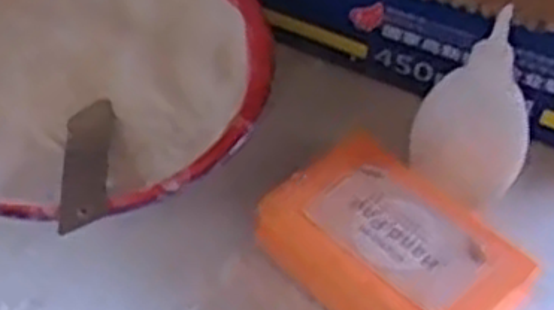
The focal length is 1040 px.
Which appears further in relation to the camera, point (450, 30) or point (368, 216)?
point (450, 30)

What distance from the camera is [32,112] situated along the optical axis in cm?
43.1

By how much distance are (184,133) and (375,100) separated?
0.335ft

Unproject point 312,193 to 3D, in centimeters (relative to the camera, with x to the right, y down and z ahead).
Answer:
(1.4, 1.5, 41.4)

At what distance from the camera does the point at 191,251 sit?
43.0 cm

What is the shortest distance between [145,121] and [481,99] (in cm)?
13.5

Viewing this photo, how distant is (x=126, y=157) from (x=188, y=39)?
0.220ft

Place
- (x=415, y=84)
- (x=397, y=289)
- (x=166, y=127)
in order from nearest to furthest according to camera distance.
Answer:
(x=397, y=289) < (x=166, y=127) < (x=415, y=84)

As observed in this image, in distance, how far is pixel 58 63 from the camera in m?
0.445

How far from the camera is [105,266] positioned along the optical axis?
41.9 centimetres

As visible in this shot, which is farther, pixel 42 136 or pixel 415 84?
pixel 415 84

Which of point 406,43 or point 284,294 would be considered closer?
point 284,294

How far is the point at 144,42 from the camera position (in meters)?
0.455

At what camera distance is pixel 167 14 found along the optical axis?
1.516 feet

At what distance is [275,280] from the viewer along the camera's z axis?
425mm

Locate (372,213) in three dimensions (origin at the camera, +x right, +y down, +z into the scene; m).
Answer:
(0.037, 0.023, 0.409)

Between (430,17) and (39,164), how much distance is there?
17.5 cm

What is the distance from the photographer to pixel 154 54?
45.2cm

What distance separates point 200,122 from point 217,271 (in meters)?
0.062

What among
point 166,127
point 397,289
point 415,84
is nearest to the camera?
point 397,289

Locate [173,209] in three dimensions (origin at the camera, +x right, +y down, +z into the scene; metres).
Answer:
(-0.044, 0.023, 0.443)

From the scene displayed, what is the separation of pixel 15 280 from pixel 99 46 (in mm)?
110

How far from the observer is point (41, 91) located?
437mm
